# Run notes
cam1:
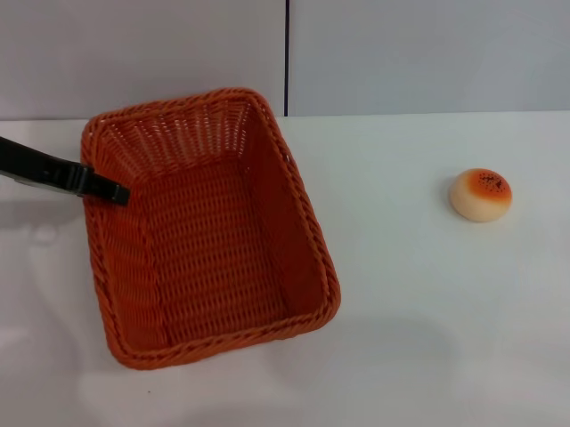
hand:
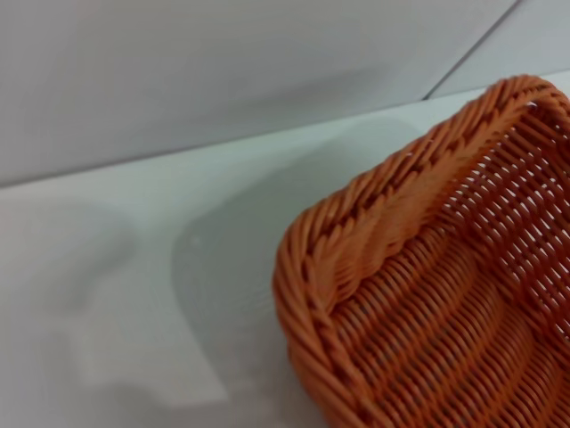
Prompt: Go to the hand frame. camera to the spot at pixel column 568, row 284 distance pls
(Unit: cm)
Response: Depth: 33 centimetres.

